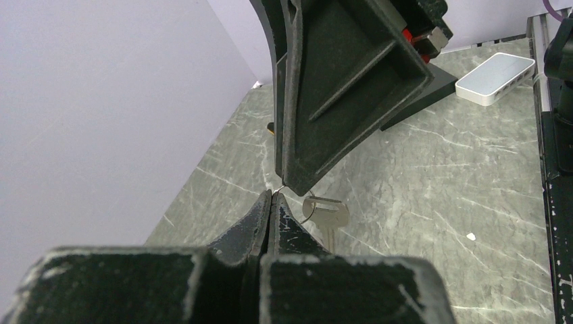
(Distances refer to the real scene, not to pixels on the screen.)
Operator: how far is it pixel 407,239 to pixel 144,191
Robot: 56.5cm
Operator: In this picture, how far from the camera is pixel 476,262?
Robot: 34.2cm
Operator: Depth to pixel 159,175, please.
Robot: 70.2cm
